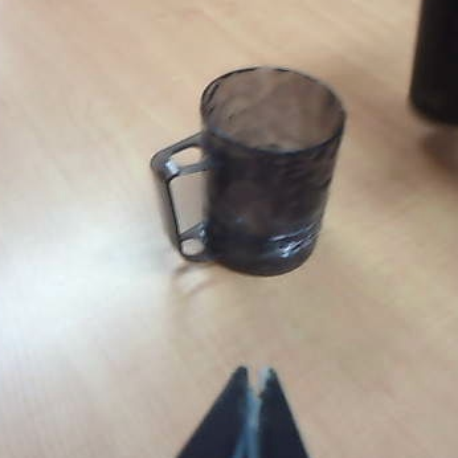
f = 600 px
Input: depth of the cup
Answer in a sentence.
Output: Judging by eye, the cup is 0.292 m from the camera.
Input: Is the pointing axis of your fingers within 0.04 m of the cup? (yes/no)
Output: No.
